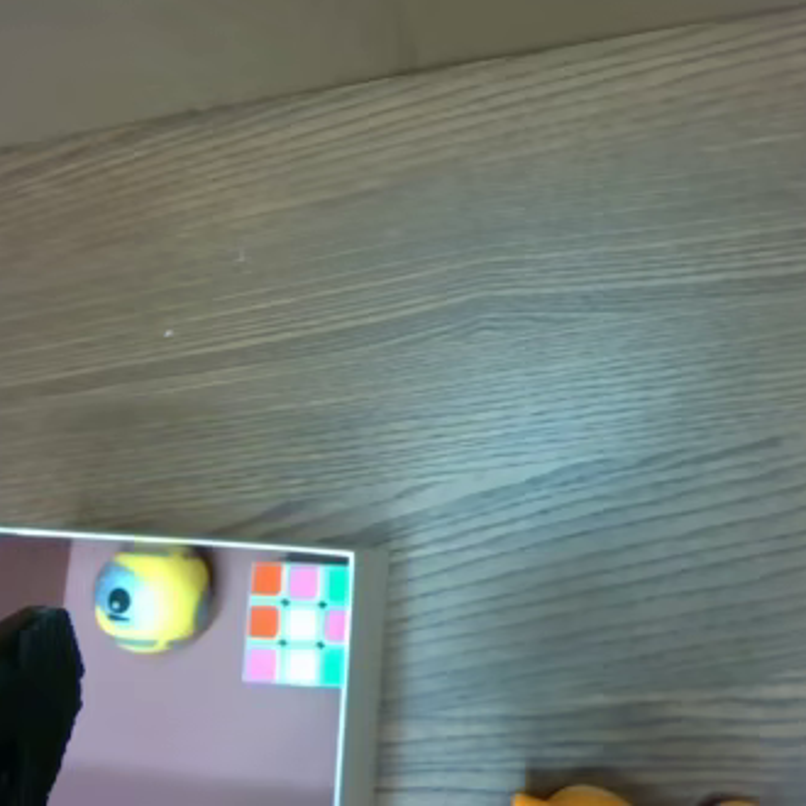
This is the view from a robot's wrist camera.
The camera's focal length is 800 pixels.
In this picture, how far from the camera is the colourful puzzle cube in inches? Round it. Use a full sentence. The range from the camera to the colourful puzzle cube is 15 inches.
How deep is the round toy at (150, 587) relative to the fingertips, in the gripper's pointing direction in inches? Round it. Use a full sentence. Measured along the approach axis, the fingertips are short of the round toy at (150, 587) by 9 inches.
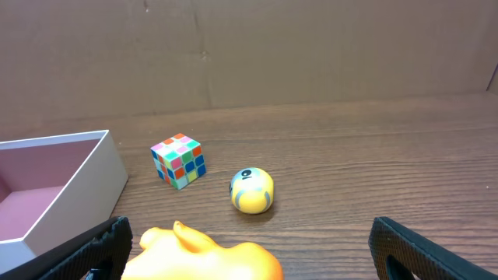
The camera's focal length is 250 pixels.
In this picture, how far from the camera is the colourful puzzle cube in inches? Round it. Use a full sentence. The range from the camera to the colourful puzzle cube is 14 inches.
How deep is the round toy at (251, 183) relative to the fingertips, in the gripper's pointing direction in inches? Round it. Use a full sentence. Measured along the approach axis, the fingertips are short of the round toy at (251, 183) by 7 inches.
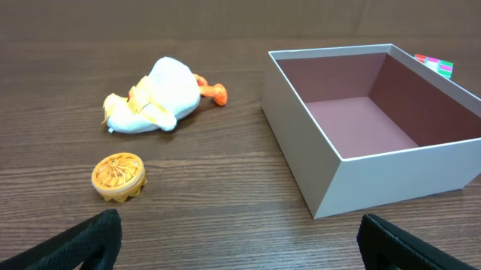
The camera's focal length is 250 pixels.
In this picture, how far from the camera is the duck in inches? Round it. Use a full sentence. The range from the camera to the duck is 12 inches.
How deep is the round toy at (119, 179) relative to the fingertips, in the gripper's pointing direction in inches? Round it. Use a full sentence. Measured along the approach axis, the fingertips are short of the round toy at (119, 179) by 5 inches.
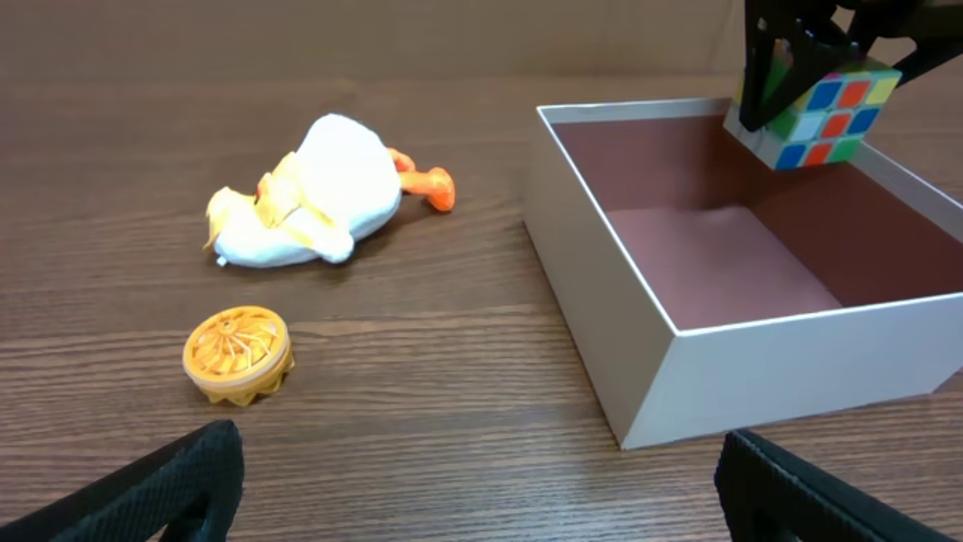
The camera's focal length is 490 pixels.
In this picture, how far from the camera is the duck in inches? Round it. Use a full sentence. The range from the camera to the duck is 12 inches.
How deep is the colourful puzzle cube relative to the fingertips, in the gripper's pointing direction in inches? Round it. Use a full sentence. Measured along the approach axis, the fingertips are short of the colourful puzzle cube by 9 inches.
